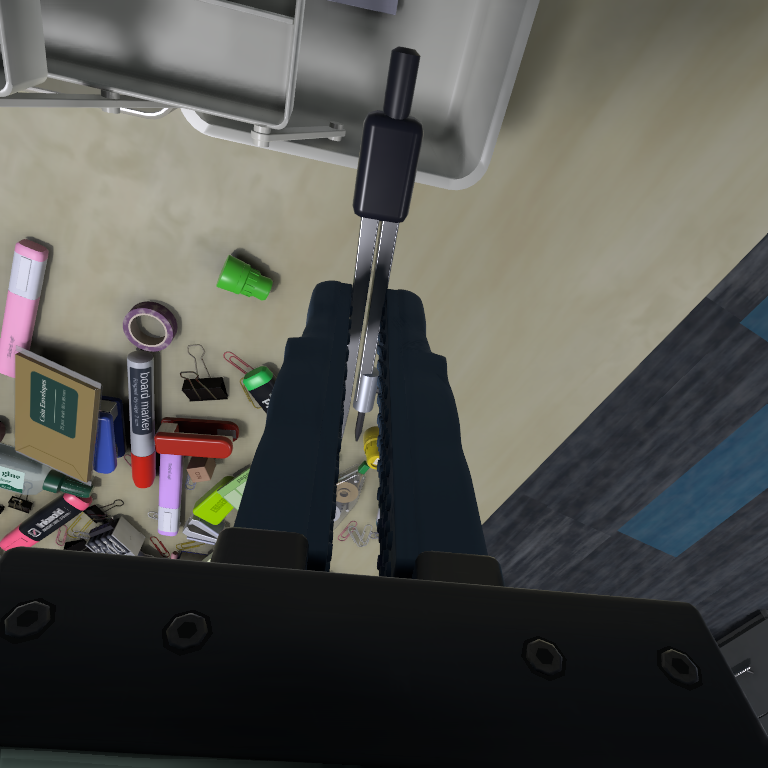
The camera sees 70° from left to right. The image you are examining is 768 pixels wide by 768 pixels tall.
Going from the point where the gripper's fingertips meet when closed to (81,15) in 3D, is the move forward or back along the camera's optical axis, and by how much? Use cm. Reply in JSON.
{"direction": "forward", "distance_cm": 7.1}

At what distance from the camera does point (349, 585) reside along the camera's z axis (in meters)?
0.062

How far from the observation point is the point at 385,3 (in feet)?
0.996

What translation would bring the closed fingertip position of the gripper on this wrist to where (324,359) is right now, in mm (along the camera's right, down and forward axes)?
(-8, 17, -45)

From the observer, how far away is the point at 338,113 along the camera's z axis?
342 millimetres

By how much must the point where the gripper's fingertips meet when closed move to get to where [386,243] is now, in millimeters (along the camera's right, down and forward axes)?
(6, -16, -19)

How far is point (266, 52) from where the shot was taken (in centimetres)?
24.6

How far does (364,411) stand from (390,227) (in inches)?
2.40

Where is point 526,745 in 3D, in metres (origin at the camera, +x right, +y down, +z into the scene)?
(0.013, 0.033, 0.050)

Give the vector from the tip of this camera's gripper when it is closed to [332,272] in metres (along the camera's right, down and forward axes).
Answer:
(-0.033, -0.060, 0.238)

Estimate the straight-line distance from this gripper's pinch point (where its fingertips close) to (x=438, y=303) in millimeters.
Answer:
261

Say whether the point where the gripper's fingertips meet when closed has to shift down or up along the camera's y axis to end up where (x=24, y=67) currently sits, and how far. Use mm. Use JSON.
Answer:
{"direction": "up", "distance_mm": 87}

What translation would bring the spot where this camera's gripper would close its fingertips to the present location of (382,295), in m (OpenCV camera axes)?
(0.005, -0.003, -0.010)

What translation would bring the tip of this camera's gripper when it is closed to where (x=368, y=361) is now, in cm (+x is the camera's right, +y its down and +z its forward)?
(0.1, 1.5, 0.2)

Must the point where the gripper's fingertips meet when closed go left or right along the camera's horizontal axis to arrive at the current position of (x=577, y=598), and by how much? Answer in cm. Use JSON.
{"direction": "right", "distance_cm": 2.8}

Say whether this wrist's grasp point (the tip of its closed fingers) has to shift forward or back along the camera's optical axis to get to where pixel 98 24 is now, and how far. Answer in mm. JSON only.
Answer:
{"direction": "forward", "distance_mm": 73}

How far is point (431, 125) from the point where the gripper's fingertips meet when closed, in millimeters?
234

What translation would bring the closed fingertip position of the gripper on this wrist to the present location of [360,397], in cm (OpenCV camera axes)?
(-0.2, 2.7, 0.9)
